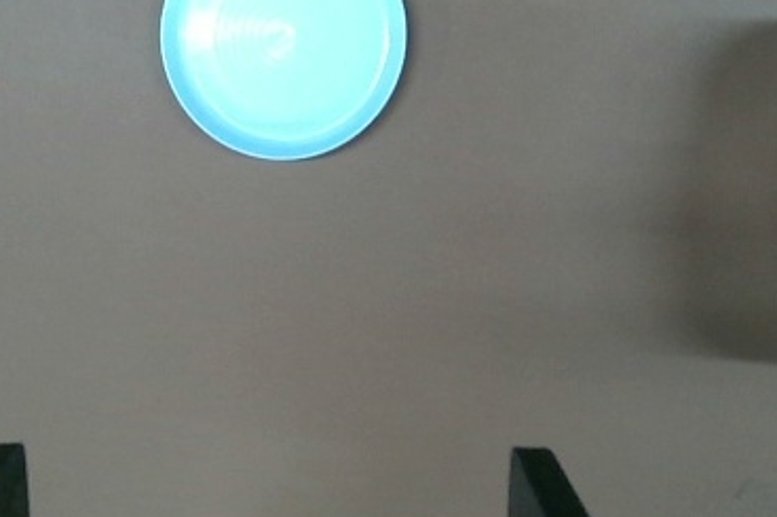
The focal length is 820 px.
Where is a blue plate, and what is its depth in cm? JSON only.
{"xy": [281, 11], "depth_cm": 62.4}
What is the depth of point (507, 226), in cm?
62.9
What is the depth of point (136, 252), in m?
0.658
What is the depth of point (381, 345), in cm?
64.8
